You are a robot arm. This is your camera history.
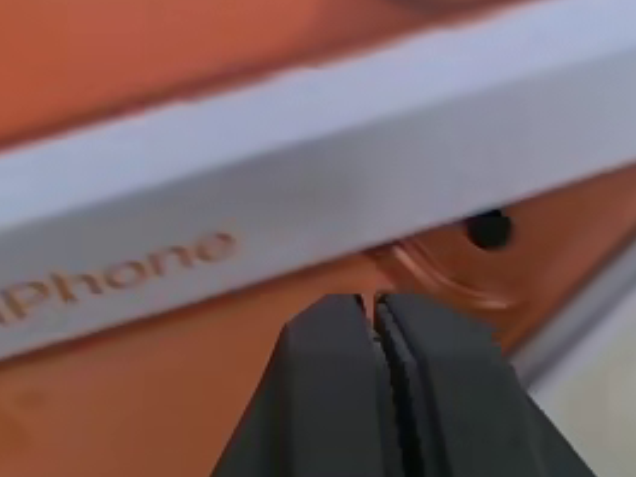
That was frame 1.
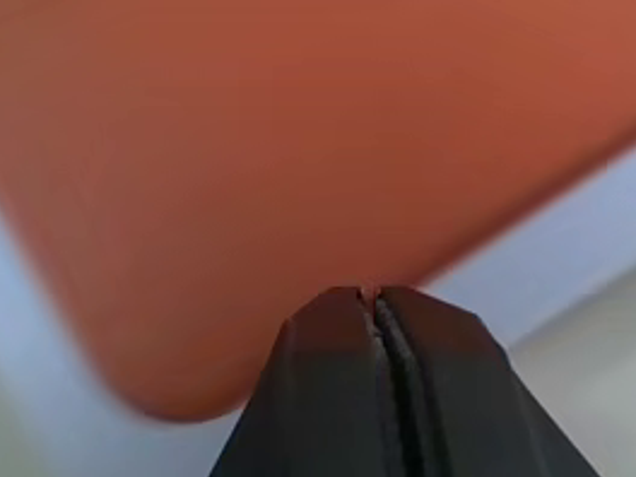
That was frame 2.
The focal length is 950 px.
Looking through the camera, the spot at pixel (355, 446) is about 67 mm away.
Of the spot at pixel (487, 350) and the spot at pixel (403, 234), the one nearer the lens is the spot at pixel (487, 350).
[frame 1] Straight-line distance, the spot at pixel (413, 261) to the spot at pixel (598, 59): 34 mm.
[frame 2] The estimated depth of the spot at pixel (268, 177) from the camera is 106 mm.
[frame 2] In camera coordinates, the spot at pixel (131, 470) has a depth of 102 mm.
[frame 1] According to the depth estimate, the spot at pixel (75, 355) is 116 mm from the camera.
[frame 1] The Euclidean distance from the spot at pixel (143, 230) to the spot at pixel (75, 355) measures 23 mm.
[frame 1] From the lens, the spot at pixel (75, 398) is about 114 mm away.
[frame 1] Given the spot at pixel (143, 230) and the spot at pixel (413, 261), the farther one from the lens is the spot at pixel (413, 261).
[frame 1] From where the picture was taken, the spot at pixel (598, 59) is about 107 mm away.
